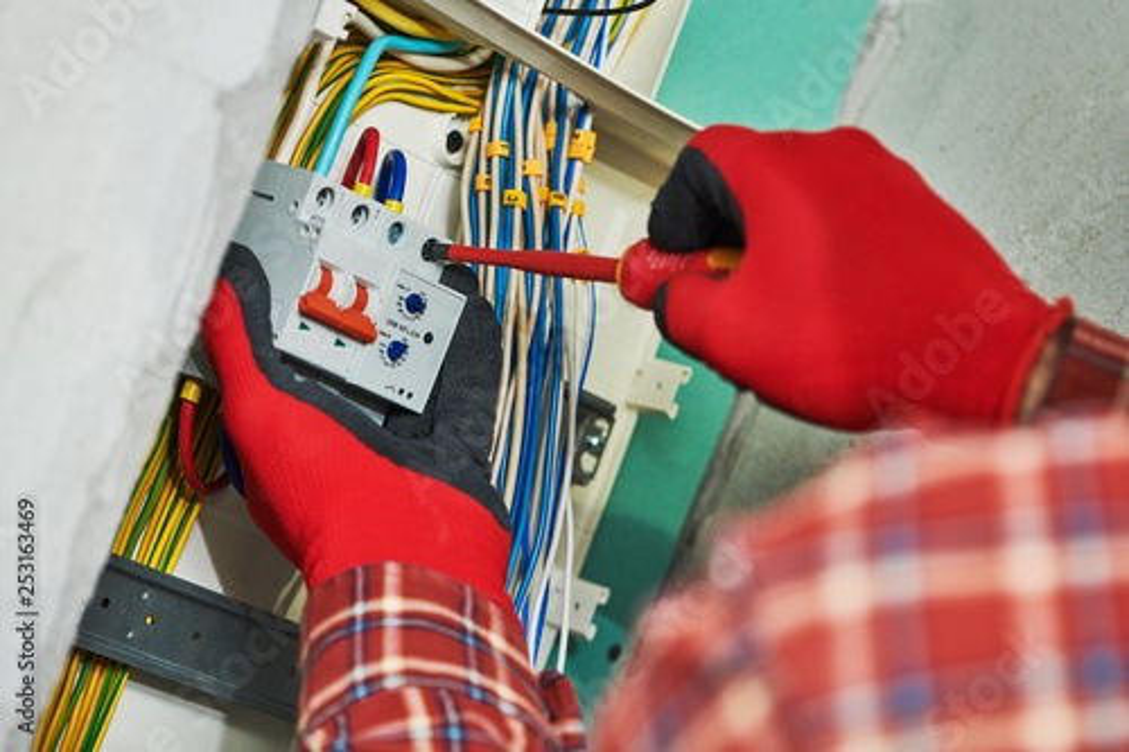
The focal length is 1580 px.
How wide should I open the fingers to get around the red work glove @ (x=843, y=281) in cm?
10.3 cm.
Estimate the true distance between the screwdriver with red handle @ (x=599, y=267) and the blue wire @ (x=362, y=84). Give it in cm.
19.5 cm.
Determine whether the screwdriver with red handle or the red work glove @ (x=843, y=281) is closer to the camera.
The red work glove.
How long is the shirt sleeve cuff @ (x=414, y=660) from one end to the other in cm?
11.2 cm.
